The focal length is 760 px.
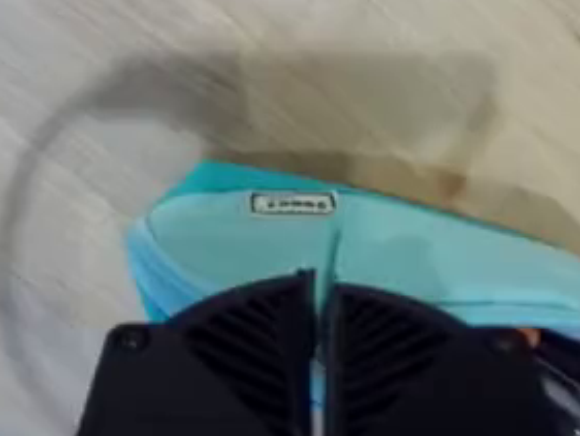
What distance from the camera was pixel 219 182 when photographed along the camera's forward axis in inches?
11.86

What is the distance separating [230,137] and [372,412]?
18.8cm

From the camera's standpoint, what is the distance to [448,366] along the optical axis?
15.2cm

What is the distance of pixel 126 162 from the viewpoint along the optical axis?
1.031 ft

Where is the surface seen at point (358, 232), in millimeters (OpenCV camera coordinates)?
(22, 5, 238)

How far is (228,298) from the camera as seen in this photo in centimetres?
17.8

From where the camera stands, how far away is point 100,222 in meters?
0.317

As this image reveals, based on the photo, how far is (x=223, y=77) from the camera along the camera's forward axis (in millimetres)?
313

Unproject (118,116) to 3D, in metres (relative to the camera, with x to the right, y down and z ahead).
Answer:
(-0.070, -0.041, 0.311)

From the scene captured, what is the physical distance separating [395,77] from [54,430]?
211 mm

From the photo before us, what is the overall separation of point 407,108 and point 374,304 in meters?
0.165

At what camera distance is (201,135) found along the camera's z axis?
316 millimetres

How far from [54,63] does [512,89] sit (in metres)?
0.193

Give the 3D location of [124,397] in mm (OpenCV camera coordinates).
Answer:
(-32, 35, 148)

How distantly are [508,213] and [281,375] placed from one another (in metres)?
0.203

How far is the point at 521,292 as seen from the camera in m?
0.235

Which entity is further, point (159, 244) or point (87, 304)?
point (87, 304)

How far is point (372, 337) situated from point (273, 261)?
6.3 cm

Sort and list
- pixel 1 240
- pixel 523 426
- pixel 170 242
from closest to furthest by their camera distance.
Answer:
pixel 523 426 < pixel 170 242 < pixel 1 240

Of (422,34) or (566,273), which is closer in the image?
(566,273)

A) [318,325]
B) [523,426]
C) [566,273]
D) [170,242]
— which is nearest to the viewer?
[523,426]

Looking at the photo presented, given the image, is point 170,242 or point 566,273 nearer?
point 170,242

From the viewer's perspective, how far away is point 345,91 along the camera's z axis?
12.59 inches
